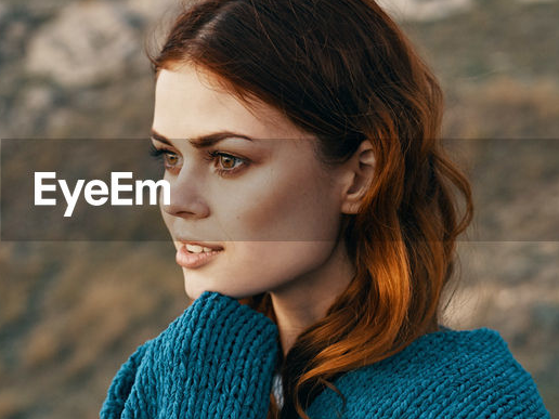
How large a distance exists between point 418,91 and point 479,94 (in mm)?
13454

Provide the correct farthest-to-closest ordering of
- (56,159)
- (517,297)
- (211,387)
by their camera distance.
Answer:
1. (56,159)
2. (517,297)
3. (211,387)

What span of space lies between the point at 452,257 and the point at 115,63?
727 inches

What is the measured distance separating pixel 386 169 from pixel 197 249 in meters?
0.42

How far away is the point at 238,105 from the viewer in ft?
5.28

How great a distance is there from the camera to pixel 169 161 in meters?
1.77

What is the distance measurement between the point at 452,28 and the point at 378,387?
18.9 meters

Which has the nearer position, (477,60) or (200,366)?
(200,366)

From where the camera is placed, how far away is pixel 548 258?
32.1 feet

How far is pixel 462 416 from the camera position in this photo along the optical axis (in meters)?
1.52

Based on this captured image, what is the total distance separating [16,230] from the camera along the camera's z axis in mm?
14233

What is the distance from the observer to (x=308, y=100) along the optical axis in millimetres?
1641

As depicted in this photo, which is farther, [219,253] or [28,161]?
[28,161]

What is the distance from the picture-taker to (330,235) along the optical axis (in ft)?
5.74

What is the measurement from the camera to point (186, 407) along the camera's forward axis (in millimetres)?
1528

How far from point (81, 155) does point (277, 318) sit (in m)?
14.3

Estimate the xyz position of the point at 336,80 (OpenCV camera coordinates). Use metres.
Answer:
(0.11, -0.26, 1.67)

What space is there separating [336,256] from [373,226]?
102mm

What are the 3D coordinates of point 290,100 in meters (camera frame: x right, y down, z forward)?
(0.02, -0.22, 1.62)

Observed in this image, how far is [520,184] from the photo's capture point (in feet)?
39.3

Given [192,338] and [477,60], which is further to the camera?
[477,60]

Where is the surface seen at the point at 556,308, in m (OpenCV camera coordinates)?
(2.62, 0.94, 8.14)

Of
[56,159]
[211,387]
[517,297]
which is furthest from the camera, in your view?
[56,159]
